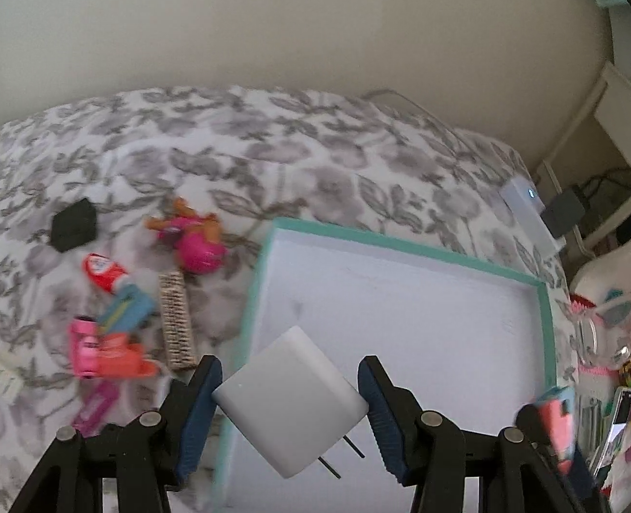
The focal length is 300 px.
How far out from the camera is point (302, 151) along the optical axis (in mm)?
326

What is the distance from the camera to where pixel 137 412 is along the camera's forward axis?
175mm

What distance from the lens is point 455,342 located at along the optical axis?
23.7 cm

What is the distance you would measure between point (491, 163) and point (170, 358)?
1.583 feet

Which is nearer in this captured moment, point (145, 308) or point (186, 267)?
point (145, 308)

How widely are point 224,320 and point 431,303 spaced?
0.593 feet

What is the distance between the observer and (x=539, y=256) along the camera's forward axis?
12.38 inches

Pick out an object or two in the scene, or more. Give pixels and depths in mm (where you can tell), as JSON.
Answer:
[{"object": "bed", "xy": [337, 157], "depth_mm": 329}, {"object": "grey floral cover", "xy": [241, 148], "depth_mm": 319}, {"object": "tray", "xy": [547, 331]}, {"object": "plain cream wall", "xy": [289, 27]}]

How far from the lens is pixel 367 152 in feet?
1.121

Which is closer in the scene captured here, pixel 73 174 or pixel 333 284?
pixel 333 284

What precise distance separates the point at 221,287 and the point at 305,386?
0.161 meters

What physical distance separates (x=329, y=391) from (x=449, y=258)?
202mm

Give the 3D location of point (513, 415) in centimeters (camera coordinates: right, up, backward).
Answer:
(19.8, -14.4, -20.8)

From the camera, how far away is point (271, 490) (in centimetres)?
16.3

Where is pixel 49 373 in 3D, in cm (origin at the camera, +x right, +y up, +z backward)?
(-23.8, -9.9, -17.0)

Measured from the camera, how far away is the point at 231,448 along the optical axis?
0.173 m

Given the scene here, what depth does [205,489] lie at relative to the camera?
15.6 cm

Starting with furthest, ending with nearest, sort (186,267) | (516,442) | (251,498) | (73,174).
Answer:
(73,174) > (186,267) > (251,498) > (516,442)
